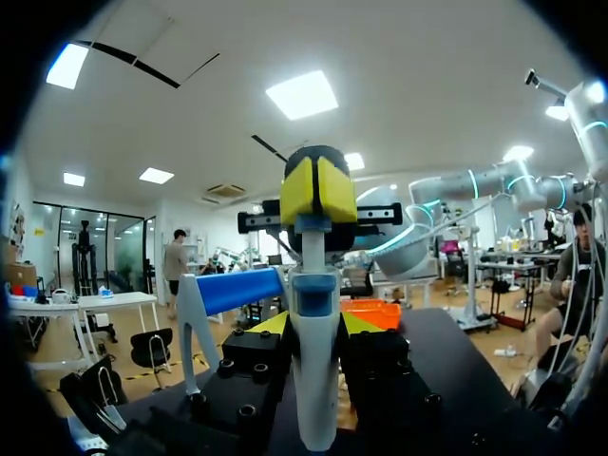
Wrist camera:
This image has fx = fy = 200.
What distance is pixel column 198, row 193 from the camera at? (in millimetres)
4053 millimetres

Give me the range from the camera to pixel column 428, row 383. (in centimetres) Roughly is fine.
30 centimetres

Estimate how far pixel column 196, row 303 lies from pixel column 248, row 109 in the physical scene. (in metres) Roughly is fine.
2.26 metres

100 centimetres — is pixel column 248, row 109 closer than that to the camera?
no

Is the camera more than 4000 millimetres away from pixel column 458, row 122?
no

